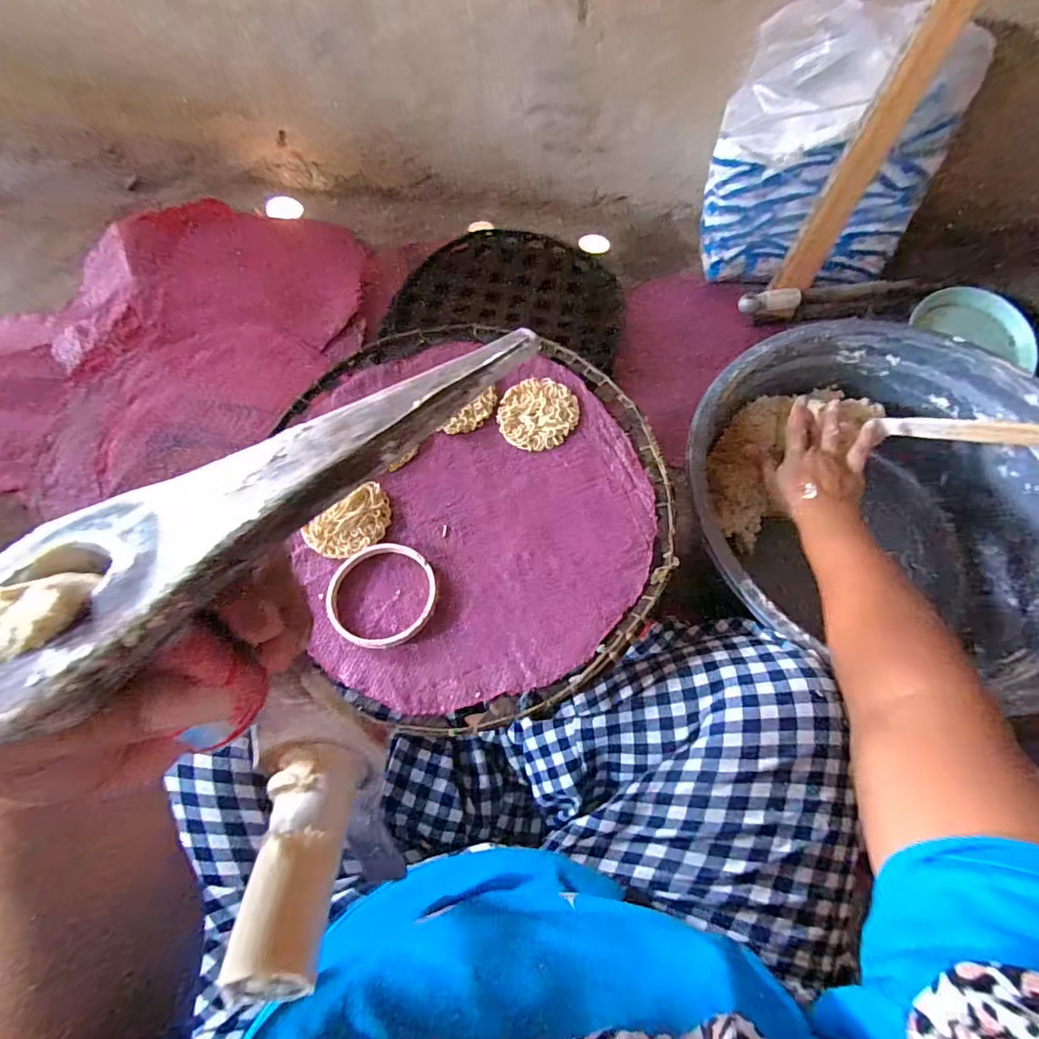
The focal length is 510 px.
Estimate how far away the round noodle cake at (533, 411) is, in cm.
49.6
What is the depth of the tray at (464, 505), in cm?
46.0
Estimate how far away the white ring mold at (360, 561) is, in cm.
42.6
